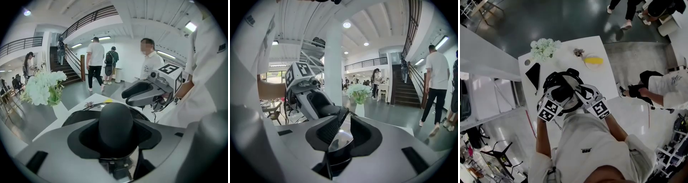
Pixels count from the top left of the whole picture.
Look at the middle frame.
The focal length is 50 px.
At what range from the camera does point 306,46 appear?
0.739 metres

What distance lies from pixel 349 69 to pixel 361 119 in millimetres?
7481

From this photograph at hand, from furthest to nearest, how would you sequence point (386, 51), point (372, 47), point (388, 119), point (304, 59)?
point (372, 47) > point (386, 51) > point (304, 59) > point (388, 119)

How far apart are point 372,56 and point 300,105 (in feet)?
23.898

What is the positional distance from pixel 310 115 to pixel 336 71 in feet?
2.916

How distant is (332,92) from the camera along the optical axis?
2.948 ft

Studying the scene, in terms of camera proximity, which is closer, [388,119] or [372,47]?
[388,119]

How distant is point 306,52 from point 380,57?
6817 mm

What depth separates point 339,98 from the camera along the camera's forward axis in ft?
3.285

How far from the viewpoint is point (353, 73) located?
264.78 inches

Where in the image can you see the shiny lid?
(341,142)

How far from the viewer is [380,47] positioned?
4.493m

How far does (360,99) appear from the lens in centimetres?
34.7

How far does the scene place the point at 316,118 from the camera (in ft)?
0.351

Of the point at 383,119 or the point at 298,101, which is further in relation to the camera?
the point at 383,119

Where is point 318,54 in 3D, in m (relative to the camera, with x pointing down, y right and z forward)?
(-0.896, -0.676, 1.176)

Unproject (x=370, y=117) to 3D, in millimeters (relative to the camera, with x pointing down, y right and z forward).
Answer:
(759, 716, 1300)

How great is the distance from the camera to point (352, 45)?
5537 millimetres
